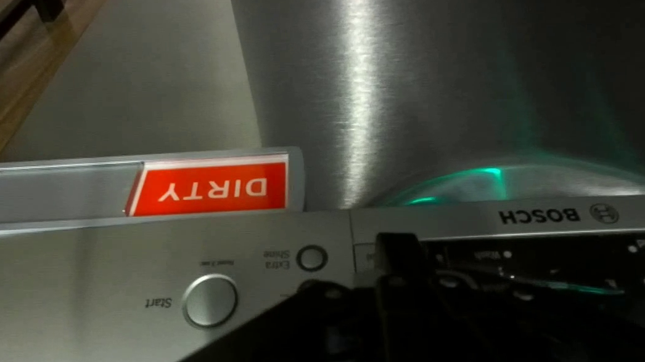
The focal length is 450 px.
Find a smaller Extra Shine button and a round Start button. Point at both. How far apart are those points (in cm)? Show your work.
Smaller Extra Shine button: pixel (312, 257), depth ≈ 19.1 cm
Round Start button: pixel (209, 301), depth ≈ 18.2 cm
Offset across the image ≈ 4.4 cm
Depth offset = 19.1 - 18.2 = 0.9 cm
Straight-line distance = sqrt(offset across the image^2 + depth offset^2) = sqrt(4.4^2 + 0.9^2) = 4.5 cm
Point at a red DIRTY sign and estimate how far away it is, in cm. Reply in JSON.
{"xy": [211, 187], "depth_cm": 23.3}
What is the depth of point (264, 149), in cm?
25.0
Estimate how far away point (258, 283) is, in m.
0.185
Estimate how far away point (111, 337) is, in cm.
17.6
